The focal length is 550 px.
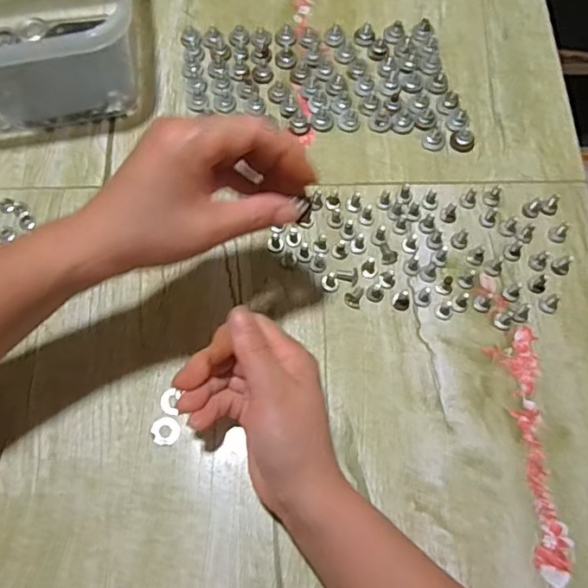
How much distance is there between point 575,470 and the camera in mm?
348

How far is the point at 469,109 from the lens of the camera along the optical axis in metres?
0.455

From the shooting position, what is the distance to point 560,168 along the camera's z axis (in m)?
0.432

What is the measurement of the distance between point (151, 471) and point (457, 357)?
0.213 meters

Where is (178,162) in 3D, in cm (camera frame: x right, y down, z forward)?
(-5.5, -6.2, 26.2)

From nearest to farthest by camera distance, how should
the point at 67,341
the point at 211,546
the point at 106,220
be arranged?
the point at 106,220, the point at 211,546, the point at 67,341

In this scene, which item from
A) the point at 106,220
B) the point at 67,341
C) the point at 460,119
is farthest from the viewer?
the point at 460,119

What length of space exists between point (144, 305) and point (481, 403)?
0.235 metres

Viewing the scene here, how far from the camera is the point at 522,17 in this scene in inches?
19.30

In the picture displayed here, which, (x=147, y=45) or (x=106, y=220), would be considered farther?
(x=147, y=45)

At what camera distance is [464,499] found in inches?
13.39

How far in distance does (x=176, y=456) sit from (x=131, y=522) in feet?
0.156

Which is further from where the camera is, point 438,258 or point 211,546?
point 438,258

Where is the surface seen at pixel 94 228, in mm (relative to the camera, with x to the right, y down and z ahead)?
(-99, -32, 268)

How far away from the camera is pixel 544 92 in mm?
459

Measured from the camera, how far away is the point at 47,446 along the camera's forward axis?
1.131ft

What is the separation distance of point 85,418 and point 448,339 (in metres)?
0.248

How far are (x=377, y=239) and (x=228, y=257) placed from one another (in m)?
0.108

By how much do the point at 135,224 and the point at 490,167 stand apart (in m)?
0.286

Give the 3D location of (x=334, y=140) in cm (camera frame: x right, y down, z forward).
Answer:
(3.0, -11.9, 44.2)

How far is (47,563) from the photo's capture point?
0.318 meters

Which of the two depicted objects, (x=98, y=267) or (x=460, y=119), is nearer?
(x=98, y=267)

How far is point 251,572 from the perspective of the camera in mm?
322
